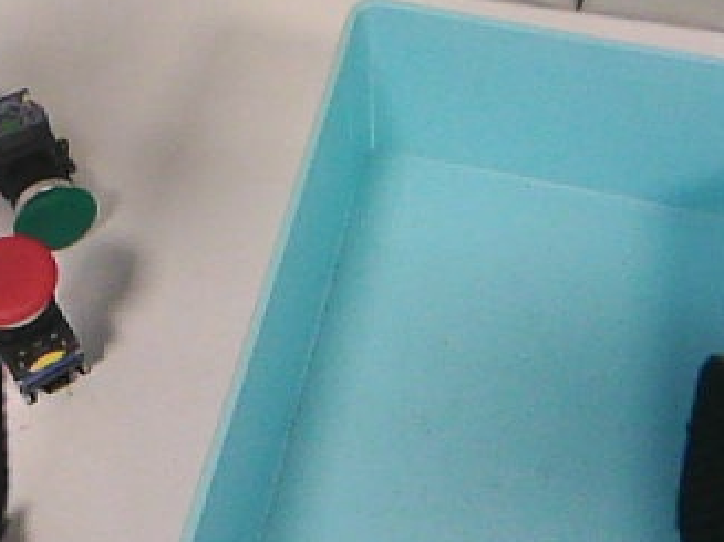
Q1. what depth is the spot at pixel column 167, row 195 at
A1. approx. 0.533 metres

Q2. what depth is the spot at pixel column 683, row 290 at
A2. approx. 0.509 metres

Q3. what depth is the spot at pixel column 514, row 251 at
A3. approx. 0.517 metres

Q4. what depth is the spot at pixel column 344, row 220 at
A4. approx. 0.511 metres

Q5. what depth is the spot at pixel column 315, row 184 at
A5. approx. 0.435 metres

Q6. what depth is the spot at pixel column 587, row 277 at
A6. approx. 0.511 metres

